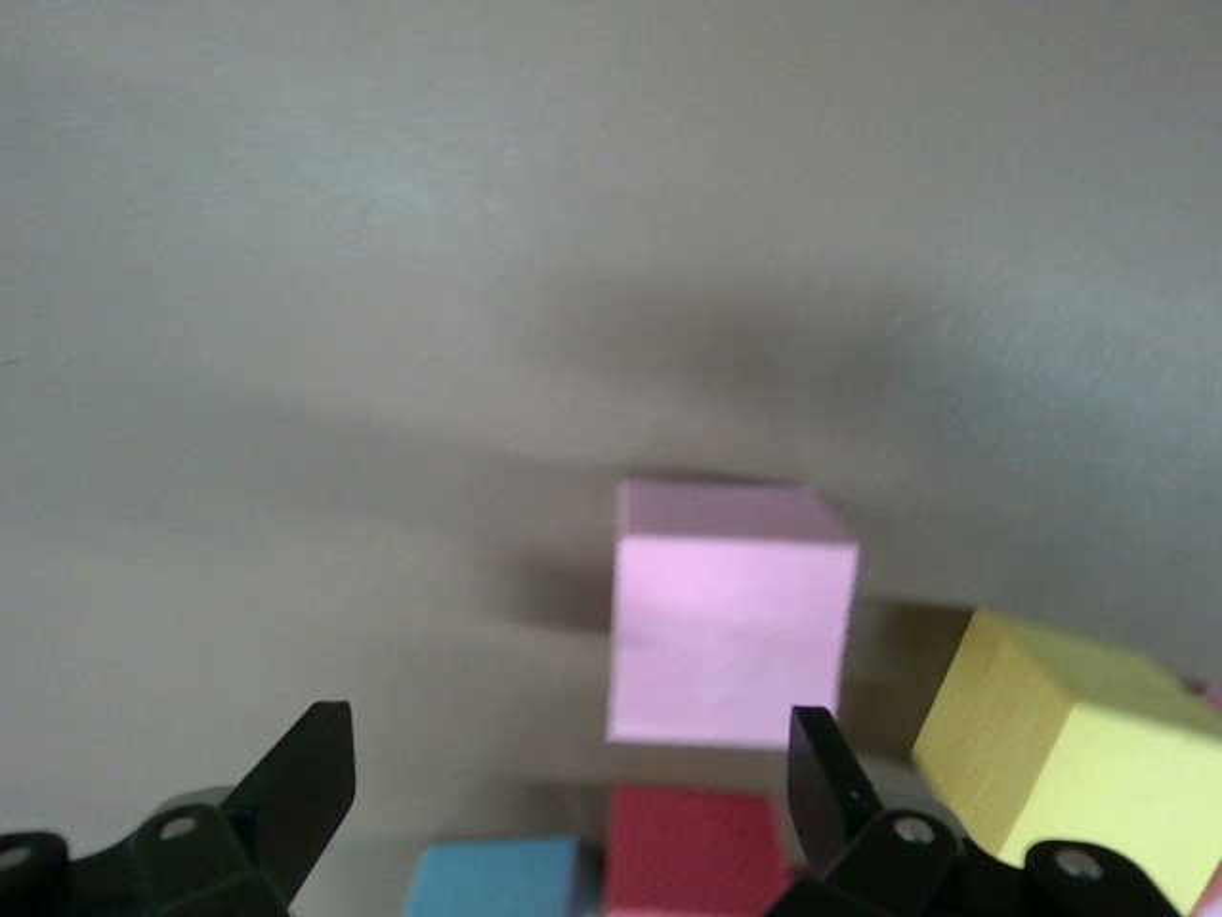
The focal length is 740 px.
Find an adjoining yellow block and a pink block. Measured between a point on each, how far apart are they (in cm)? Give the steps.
Adjoining yellow block: at (1066, 736), depth ≈ 20.4 cm
Pink block: at (736, 574), depth ≈ 19.3 cm
Difference in the image plane ≈ 10.5 cm
Depth difference = 20.4 - 19.3 = 1.1 cm
Distance = √(difference in the image plane² + depth difference²) = √(10.5² + 1.1²) = 10.6 cm
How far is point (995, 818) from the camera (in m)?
0.221
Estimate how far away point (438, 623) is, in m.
0.262
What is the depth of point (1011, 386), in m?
0.238
